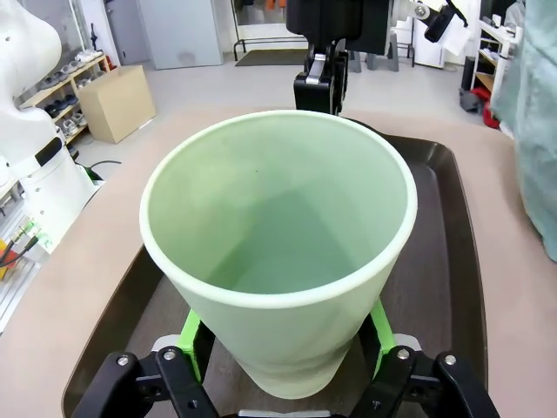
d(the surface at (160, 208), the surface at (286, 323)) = 51 millimetres
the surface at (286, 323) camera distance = 70 millimetres
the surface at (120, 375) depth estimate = 79 millimetres
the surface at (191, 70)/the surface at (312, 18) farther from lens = the surface at (191, 70)
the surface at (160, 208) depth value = 91 millimetres
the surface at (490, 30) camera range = 1831 millimetres
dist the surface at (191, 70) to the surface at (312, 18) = 3743 millimetres
